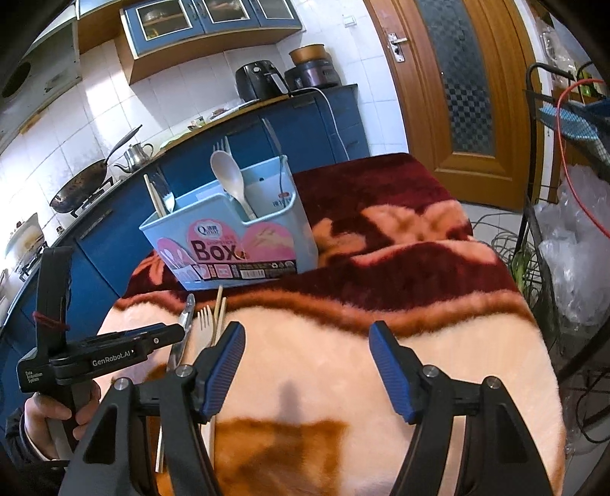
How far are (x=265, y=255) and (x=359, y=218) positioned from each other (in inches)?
4.92

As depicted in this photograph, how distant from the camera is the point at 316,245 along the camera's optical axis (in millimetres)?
276

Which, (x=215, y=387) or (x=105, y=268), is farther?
(x=105, y=268)

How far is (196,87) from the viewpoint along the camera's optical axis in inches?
37.43

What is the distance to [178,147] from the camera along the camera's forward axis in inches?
25.37

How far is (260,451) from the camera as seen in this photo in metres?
0.113

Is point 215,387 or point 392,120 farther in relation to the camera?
point 392,120

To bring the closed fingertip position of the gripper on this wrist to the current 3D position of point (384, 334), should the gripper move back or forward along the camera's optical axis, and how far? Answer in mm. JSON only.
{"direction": "back", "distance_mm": 28}

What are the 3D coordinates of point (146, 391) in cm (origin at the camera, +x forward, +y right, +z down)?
(6.4, -6.1, 4.8)

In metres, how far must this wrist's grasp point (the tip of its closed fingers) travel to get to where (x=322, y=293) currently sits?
0.076

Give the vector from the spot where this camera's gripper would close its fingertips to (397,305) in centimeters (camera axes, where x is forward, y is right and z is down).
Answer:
(4.0, 7.0, -0.6)

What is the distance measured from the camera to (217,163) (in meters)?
0.219

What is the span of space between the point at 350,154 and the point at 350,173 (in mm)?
1033

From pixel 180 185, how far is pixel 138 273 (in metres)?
0.444

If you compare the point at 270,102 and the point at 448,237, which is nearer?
the point at 448,237

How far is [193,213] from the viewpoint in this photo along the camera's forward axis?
0.648 ft

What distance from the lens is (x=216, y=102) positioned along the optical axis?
107.3 cm

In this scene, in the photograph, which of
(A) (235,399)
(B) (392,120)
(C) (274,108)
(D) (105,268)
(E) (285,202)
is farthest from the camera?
(B) (392,120)

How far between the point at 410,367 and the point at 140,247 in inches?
33.13

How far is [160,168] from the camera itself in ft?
2.051

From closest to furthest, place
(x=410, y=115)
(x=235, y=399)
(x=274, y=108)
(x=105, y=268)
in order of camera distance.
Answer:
(x=235, y=399) → (x=105, y=268) → (x=274, y=108) → (x=410, y=115)

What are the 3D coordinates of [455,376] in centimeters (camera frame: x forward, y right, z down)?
(11.3, 9.4, 7.0)

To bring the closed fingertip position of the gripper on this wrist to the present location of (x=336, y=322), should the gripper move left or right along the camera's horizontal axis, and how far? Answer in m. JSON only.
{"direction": "right", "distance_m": 0.023}

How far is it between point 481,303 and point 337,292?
122 mm

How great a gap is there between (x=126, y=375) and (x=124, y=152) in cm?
112.6

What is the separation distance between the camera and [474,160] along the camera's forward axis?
932 mm

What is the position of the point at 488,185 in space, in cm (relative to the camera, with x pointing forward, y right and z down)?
(95.2, 101.9, -44.4)
